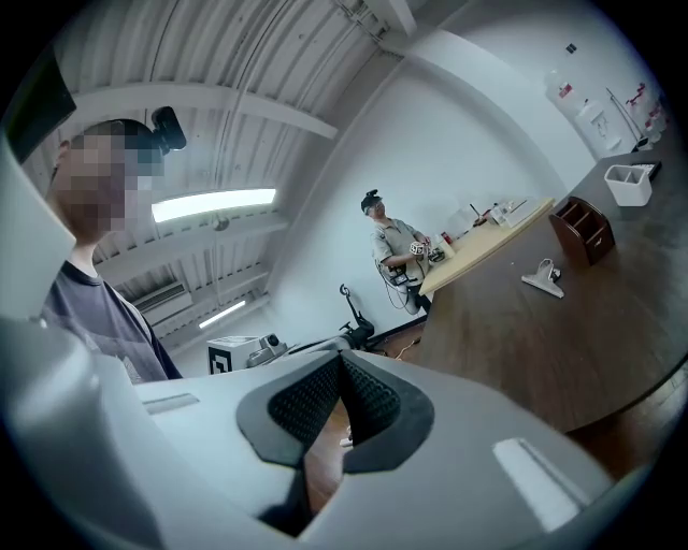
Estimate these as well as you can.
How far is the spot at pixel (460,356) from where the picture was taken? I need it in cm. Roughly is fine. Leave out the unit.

36

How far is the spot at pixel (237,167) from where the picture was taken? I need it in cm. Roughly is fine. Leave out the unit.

151

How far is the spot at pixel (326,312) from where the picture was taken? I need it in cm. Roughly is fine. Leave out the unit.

326

